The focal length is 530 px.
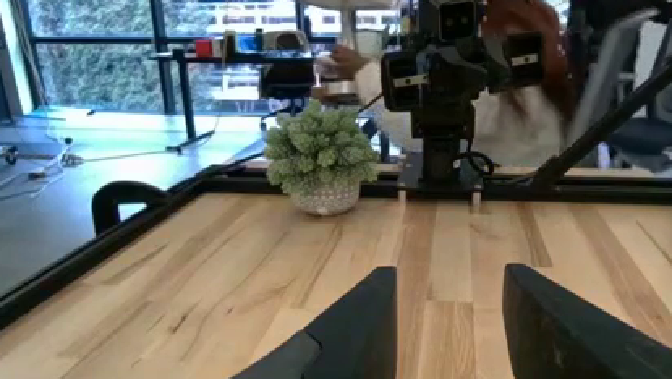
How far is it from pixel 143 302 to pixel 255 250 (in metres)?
0.141

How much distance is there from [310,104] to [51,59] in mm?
4907

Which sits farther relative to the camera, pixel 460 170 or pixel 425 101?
pixel 460 170

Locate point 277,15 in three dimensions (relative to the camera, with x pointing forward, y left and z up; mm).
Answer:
(4217, 441, 1362)

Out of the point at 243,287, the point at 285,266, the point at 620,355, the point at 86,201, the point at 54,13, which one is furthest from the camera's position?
the point at 54,13

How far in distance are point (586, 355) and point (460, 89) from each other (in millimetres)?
527

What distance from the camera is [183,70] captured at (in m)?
4.311

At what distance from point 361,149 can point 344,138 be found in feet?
0.092

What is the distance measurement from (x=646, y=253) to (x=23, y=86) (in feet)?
17.504

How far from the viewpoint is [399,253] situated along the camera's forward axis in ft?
1.952

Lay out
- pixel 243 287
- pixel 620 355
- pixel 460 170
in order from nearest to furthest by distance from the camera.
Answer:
1. pixel 620 355
2. pixel 243 287
3. pixel 460 170

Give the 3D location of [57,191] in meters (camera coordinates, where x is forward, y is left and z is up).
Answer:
(3.839, 1.877, -0.019)

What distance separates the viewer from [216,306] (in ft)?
1.651

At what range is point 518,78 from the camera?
57.5cm

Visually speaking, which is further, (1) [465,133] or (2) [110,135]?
(2) [110,135]

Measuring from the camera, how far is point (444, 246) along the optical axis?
1.979ft

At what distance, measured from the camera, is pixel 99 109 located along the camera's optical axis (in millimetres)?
4914

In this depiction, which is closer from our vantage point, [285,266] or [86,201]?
[285,266]

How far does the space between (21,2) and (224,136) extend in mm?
2037

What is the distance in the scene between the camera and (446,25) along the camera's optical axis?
0.585 m

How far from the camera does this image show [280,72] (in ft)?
11.770

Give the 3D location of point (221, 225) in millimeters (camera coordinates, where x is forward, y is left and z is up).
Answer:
(707, 146, -48)

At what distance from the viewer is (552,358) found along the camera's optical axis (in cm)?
7.6
